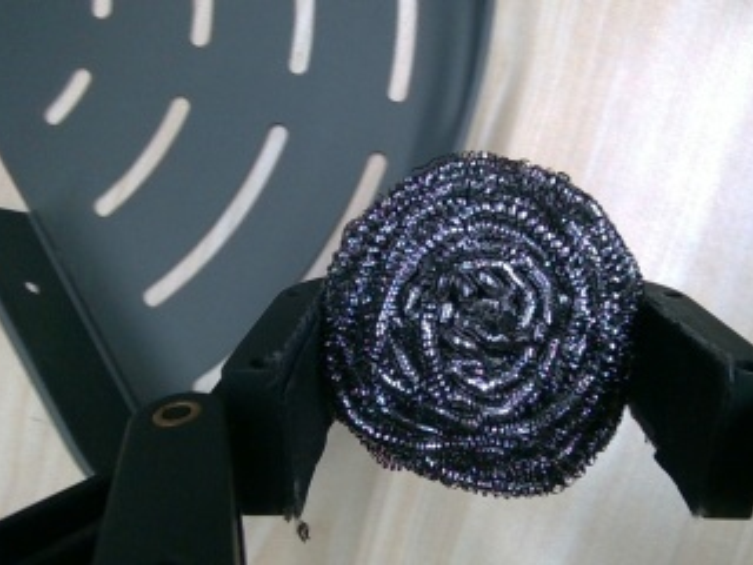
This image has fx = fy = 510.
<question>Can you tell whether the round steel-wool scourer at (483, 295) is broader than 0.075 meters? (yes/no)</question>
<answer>no</answer>
